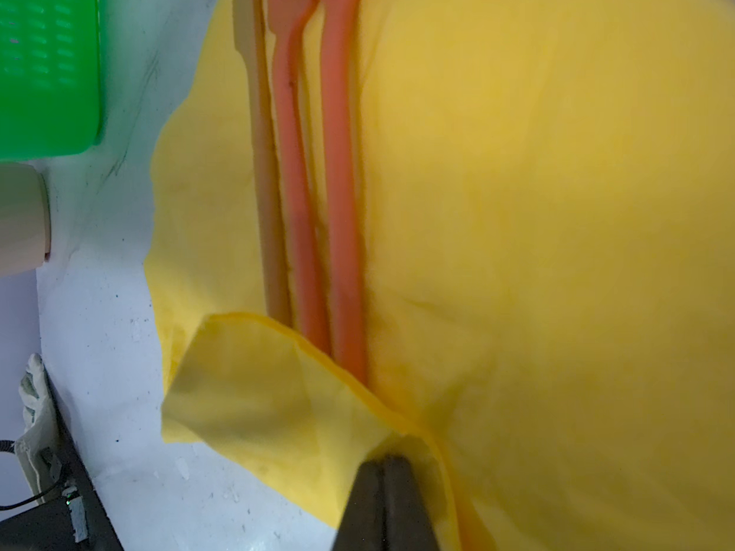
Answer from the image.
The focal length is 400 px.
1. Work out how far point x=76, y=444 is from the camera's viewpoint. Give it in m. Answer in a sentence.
In this image, the depth of point x=76, y=444 is roughly 0.416 metres.
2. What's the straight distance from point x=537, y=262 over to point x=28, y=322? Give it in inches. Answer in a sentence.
The vector from point x=537, y=262 to point x=28, y=322 has a length of 28.4 inches.
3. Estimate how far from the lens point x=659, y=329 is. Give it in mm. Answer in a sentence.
The estimated depth of point x=659, y=329 from the camera is 59 millimetres.
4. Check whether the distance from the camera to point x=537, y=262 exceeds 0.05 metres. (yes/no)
yes
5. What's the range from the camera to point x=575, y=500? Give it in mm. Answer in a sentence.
Point x=575, y=500 has a depth from the camera of 71 millimetres.
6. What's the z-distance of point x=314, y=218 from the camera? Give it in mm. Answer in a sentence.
The depth of point x=314, y=218 is 114 millimetres.
